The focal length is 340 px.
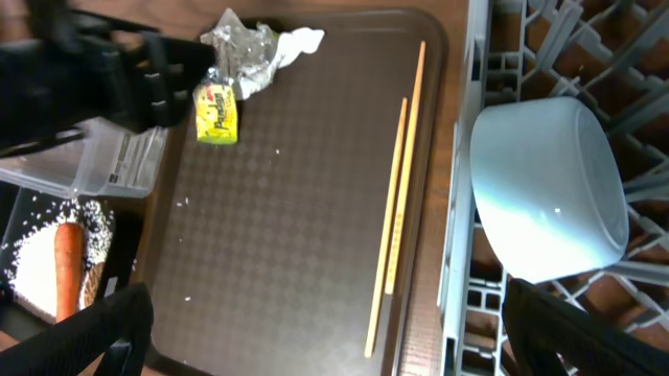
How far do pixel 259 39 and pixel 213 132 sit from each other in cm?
11.5

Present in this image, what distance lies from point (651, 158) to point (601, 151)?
0.09 m

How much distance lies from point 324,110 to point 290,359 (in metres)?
0.25

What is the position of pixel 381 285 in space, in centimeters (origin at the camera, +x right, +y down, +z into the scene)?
(4.5, 9.0, 30.8)

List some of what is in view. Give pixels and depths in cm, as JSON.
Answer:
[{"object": "chopsticks", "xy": [396, 226], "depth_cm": 31.1}]

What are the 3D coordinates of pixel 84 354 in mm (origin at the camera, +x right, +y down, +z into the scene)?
(-47, 32, 64)

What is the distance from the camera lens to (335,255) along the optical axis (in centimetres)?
32.8

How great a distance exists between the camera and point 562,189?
0.550 feet

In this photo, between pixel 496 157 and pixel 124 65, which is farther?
pixel 124 65

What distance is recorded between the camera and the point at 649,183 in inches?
9.56

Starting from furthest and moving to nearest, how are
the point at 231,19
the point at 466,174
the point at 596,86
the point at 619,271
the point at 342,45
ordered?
1. the point at 231,19
2. the point at 342,45
3. the point at 596,86
4. the point at 619,271
5. the point at 466,174

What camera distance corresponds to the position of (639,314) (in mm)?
243

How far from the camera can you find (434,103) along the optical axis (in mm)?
316

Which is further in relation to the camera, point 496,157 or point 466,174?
point 466,174

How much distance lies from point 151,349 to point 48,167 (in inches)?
11.91

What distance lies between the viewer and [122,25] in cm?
28.7

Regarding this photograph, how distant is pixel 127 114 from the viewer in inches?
9.27

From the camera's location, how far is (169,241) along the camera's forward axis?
39.6cm
